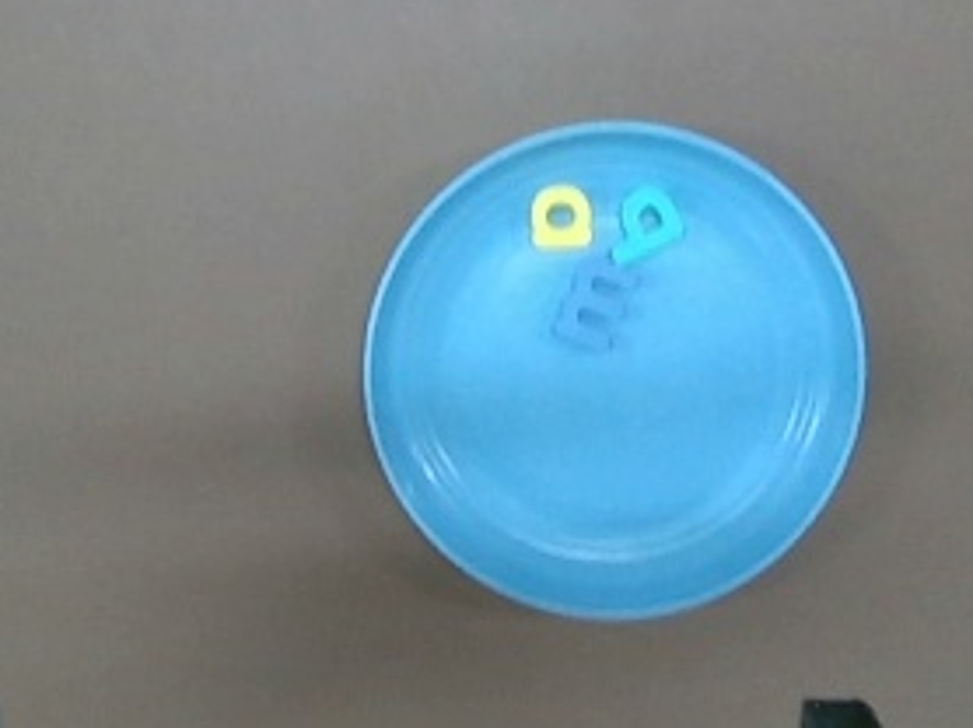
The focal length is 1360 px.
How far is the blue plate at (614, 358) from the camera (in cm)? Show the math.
Actual span ~ 19.6 cm
Edge pixels: (365, 371), (862, 371)
Apparent span = 862 - 365 = 497 px
Distance from the camera = focal length * actual span / apparent span = 1360 * 19.6 / 497 = 53.6 cm
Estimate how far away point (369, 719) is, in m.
0.57
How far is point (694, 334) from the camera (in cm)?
55.1
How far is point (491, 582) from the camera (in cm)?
54.2
